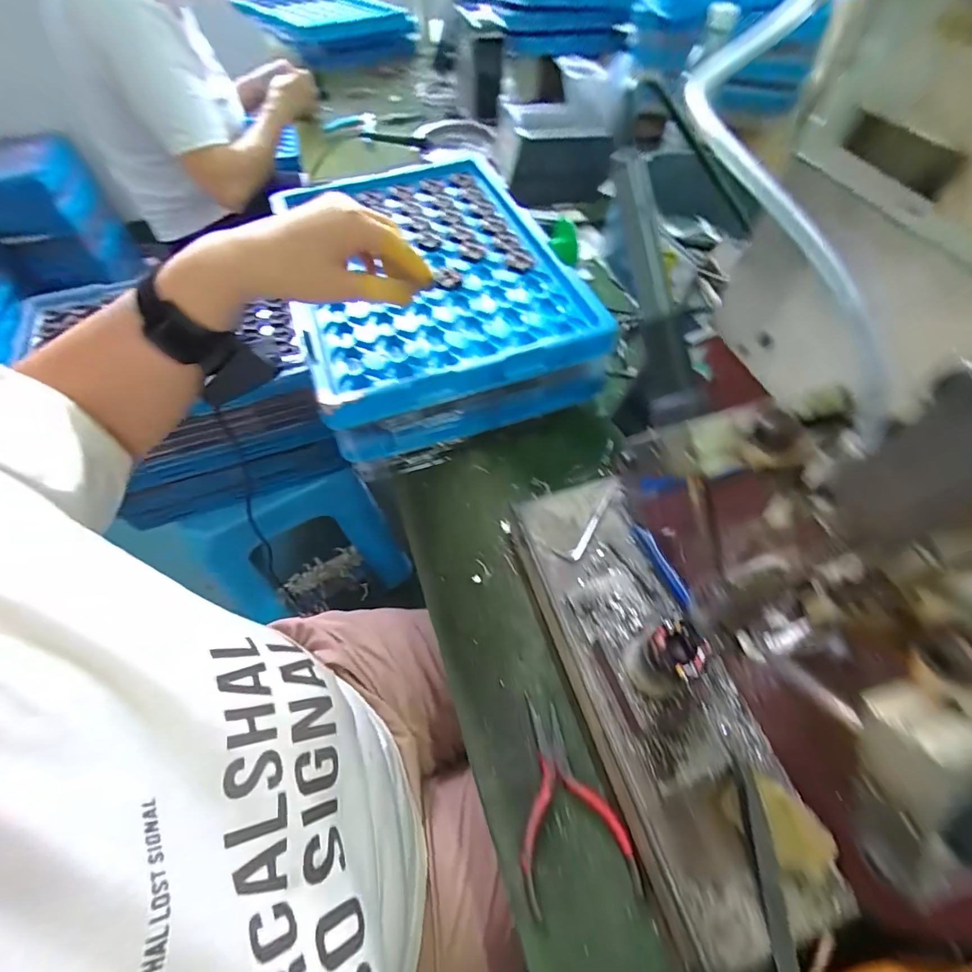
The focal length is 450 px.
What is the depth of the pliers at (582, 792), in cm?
30.4
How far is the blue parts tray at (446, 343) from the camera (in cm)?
49.1
